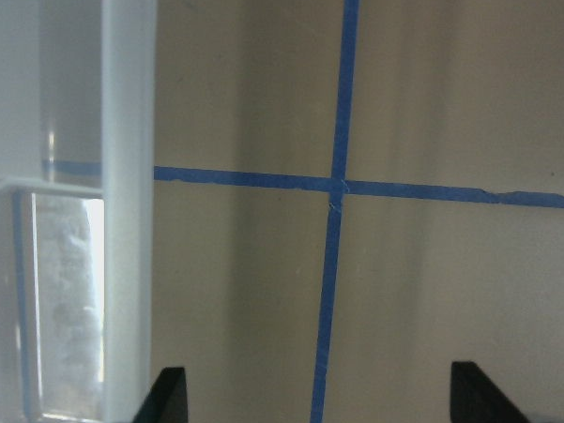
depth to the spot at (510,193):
309 mm
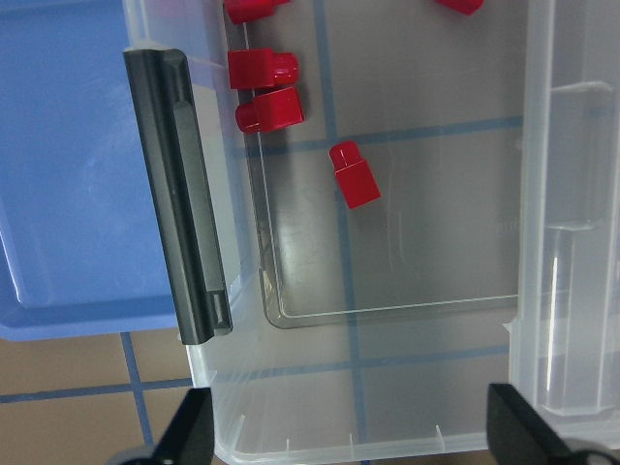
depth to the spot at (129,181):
438 mm
